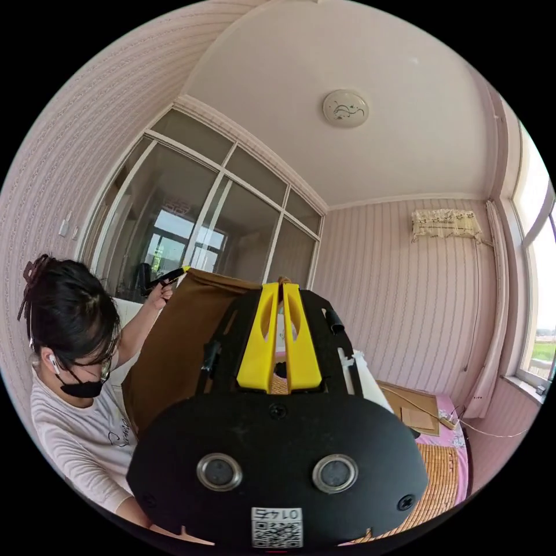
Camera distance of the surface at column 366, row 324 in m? 1.87m or so.
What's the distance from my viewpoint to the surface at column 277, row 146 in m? The camera is 1.45m from the surface at column 277, row 146.
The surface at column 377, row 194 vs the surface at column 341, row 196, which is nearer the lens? That's the surface at column 377, row 194.
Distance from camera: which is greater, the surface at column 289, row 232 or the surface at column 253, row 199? It's the surface at column 289, row 232.
